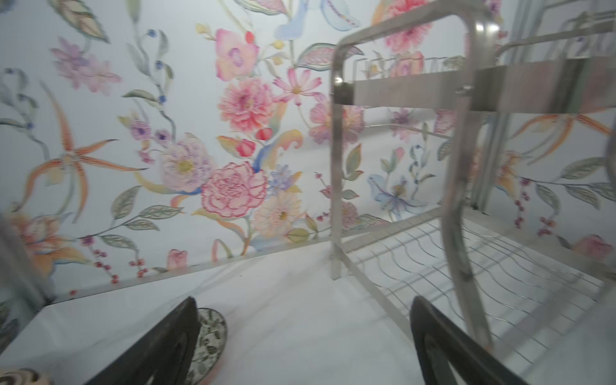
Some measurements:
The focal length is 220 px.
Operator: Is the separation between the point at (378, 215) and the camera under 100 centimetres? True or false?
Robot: True
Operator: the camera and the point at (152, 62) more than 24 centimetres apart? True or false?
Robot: True
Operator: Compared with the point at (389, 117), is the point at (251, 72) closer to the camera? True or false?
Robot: True
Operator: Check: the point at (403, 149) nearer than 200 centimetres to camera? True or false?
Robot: True
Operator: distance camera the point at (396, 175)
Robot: The camera is 64.6 centimetres from the point at (396, 175).
